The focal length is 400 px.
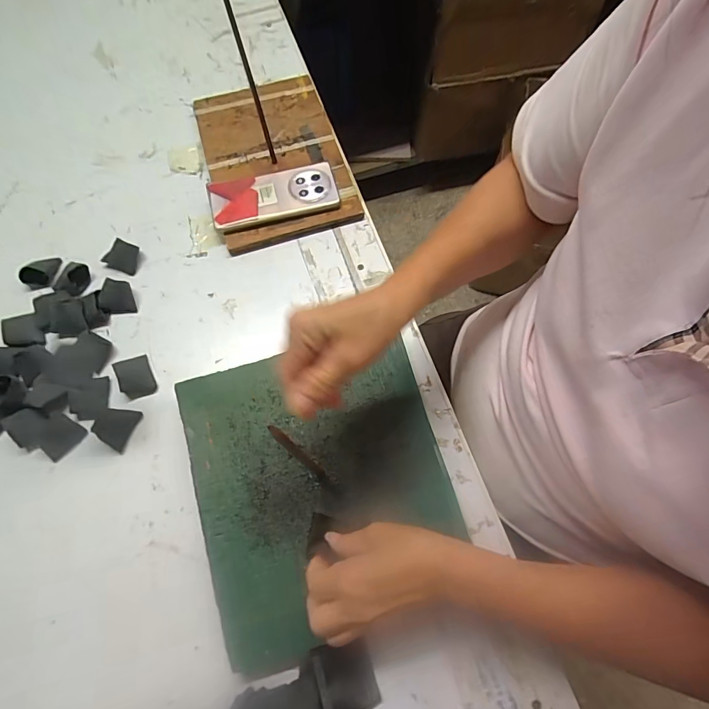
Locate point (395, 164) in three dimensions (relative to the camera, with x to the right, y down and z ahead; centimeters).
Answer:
(13.6, -62.9, 132.3)

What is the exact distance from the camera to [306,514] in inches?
14.49

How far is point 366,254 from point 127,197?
331mm

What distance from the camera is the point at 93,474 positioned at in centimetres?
41.3

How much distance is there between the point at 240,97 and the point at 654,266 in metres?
0.598

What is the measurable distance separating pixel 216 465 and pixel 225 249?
269 millimetres

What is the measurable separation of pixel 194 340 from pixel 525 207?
0.371 meters

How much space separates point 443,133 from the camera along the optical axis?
1190 mm

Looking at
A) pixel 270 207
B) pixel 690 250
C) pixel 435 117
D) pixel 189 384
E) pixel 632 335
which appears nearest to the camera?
pixel 690 250

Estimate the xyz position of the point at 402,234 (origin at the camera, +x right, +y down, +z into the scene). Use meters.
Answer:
(0.168, -0.423, 1.411)

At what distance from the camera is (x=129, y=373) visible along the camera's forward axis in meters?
0.440

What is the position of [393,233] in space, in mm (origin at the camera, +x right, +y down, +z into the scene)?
(137, -431, 1415)

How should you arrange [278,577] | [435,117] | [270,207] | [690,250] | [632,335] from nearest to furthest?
[690,250] → [632,335] → [278,577] → [270,207] → [435,117]

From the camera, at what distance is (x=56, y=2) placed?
65.4cm

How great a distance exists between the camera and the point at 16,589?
384 mm

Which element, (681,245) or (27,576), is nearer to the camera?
(681,245)

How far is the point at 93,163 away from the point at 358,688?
27.63 inches

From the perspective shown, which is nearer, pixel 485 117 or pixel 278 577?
pixel 278 577

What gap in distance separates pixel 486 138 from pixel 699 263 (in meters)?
1.279

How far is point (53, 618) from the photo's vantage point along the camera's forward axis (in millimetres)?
372

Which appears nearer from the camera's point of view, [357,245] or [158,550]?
[158,550]

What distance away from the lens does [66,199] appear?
21.27 inches

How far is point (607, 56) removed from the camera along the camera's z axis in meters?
0.234
